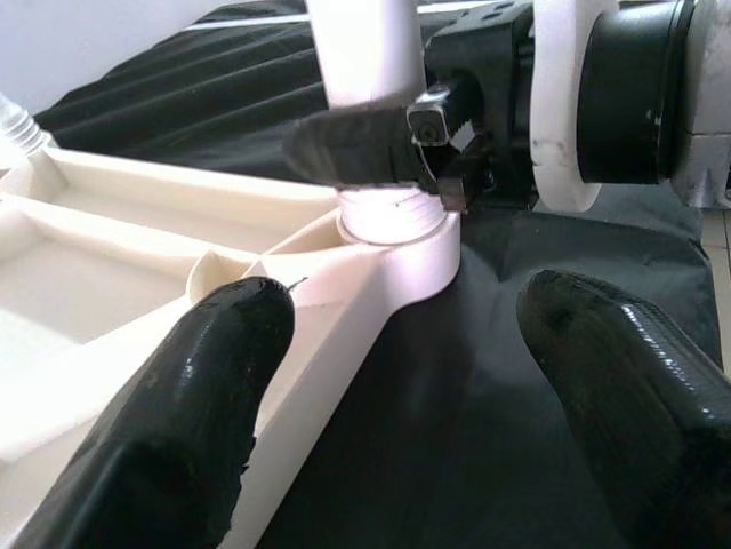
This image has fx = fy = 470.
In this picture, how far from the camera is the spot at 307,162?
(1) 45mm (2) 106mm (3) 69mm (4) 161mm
4
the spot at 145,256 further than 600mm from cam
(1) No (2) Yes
1
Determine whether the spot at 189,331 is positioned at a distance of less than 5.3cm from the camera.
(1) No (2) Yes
1
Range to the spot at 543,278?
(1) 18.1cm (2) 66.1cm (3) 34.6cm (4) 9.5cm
4
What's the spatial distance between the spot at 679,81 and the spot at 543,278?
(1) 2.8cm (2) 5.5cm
2
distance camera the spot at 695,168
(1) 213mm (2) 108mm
2
